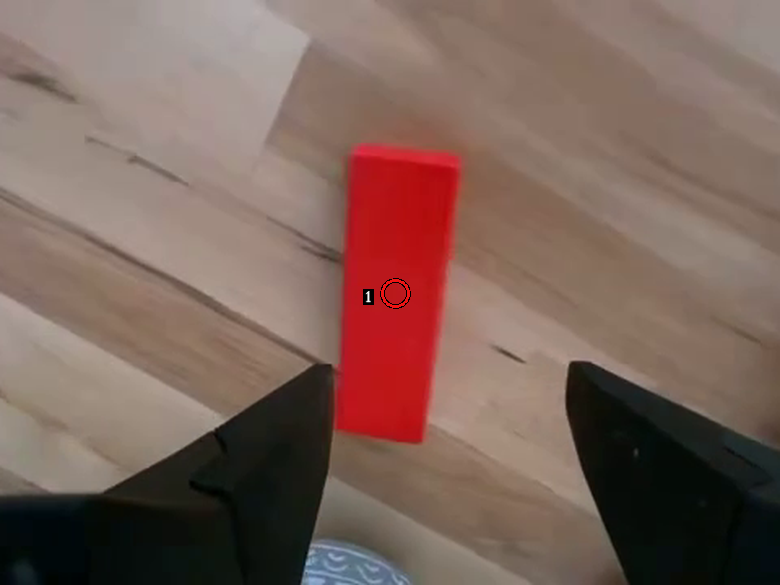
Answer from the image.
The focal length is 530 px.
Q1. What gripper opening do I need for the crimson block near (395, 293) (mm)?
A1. Side to side, the width of the crimson block near (395, 293) is about 29 mm.

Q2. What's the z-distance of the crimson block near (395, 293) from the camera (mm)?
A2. The z-distance from the camera to the crimson block near (395, 293) is 150 mm.

